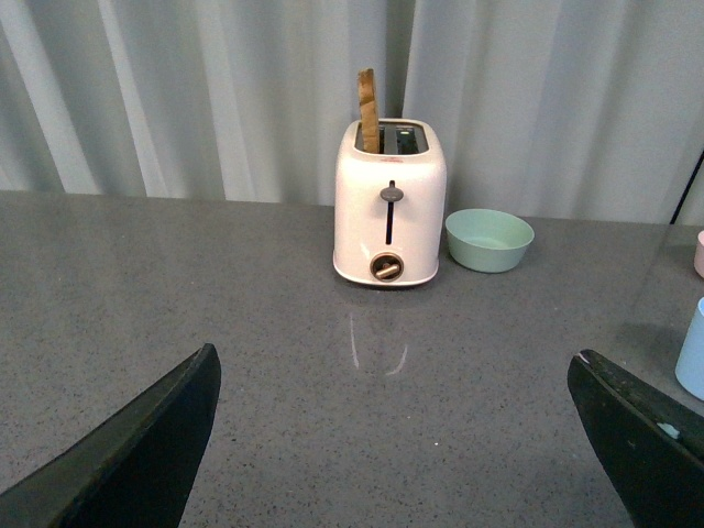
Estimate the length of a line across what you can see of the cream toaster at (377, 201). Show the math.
Real size ~ 12.3 cm
Edge pixels: (336, 200), (443, 204)
Apparent size = sqrt((443 - 336)**2 + (204 - 200)**2) = 107 px
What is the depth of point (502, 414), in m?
0.39
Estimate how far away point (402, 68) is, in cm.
66.0
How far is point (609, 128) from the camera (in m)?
0.68
